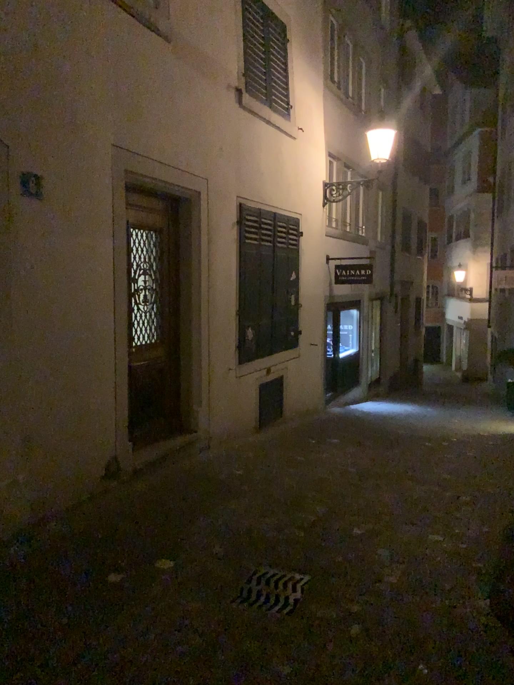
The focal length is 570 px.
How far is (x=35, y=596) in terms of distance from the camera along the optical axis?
312 centimetres

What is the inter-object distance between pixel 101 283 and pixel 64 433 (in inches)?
48.2

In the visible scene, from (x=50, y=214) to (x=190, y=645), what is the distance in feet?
9.48

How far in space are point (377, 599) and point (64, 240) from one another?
3148mm

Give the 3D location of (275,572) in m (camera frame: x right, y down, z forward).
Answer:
(0.12, 1.46, 3.50)

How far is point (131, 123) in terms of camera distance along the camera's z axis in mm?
4852

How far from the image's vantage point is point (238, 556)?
3.71 metres

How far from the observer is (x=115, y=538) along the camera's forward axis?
3.92m

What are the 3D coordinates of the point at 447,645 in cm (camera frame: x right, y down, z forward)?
(91, 147, 270)

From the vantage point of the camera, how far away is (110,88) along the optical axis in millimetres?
4562

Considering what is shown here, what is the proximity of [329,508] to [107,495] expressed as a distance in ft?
5.88

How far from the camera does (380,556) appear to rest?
3.67 meters

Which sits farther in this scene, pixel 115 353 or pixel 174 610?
pixel 115 353

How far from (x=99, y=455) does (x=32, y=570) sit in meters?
1.44

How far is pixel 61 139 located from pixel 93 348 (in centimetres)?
159

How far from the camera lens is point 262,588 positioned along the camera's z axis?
3.31m

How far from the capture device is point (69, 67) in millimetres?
4105

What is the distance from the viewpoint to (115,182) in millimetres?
4715

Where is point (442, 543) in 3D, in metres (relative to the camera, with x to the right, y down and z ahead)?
(1.26, 1.41, 3.86)
